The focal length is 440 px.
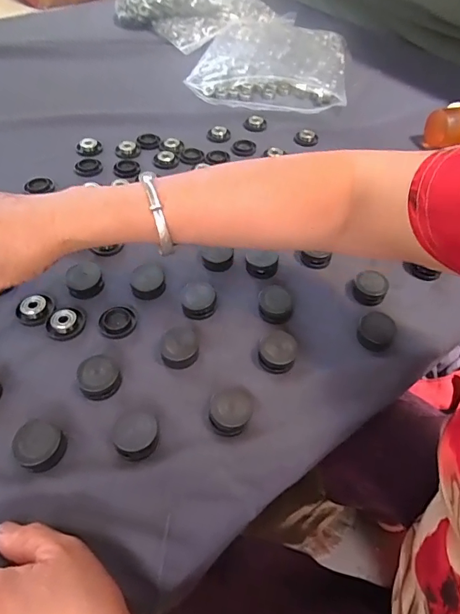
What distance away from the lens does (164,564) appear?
0.299 metres

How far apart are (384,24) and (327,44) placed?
19.1 cm

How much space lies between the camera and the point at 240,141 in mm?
596

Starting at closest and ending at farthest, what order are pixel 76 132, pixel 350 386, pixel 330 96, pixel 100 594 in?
pixel 100 594 → pixel 350 386 → pixel 76 132 → pixel 330 96

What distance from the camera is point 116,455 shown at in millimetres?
342

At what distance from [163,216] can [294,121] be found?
1.351 ft

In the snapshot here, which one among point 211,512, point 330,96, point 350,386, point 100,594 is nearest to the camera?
point 100,594

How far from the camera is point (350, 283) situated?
0.454m

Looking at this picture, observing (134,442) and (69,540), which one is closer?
(69,540)

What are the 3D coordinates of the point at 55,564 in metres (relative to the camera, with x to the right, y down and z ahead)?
(-0.099, 0.145, 0.270)

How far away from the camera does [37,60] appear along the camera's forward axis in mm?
743

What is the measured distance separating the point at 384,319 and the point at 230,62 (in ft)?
1.674

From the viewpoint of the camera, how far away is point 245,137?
1.979 feet

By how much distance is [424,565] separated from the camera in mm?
312

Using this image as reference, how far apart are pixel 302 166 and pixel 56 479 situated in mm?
277

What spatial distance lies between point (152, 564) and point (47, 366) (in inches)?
6.99

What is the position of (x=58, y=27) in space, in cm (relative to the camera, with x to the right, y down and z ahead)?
(-31.6, -51.8, 79.6)

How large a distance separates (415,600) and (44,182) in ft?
1.746

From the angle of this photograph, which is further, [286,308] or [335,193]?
[286,308]

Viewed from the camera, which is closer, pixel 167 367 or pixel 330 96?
pixel 167 367

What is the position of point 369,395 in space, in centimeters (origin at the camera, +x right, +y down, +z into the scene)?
(11.9, 7.3, 37.8)

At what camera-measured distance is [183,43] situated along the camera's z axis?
2.496ft

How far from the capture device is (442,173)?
0.250 meters
